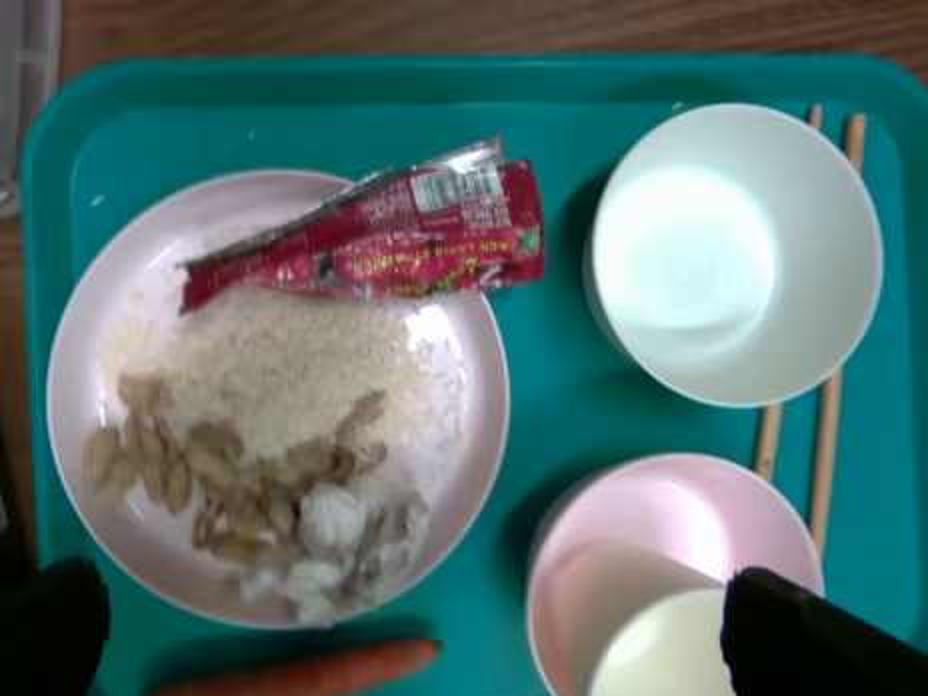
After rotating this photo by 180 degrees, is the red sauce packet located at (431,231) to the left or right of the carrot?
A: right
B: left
B
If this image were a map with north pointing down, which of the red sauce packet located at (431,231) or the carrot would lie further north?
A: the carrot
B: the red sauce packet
A
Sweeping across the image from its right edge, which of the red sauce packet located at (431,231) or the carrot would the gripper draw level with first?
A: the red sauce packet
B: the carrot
A
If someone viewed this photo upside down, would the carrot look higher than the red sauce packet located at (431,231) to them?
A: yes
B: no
A
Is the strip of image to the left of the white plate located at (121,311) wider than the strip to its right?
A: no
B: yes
A
